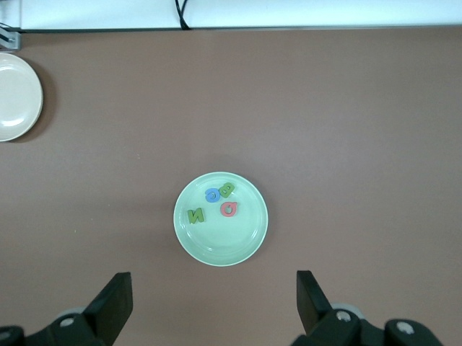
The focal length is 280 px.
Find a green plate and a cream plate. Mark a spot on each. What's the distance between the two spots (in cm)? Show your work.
Green plate: at (224, 244), depth ≈ 60.2 cm
Cream plate: at (14, 96), depth ≈ 64.0 cm
Offset in the image plane ≈ 58.7 cm
Depth offset = 64.0 − 60.2 = 3.8 cm
Total distance = √(offset in the image plane² + depth offset²) = √(58.7² + 3.8²) = 58.8 cm
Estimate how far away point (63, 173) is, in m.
0.635
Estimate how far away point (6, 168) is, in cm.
64.5
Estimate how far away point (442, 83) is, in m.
0.574
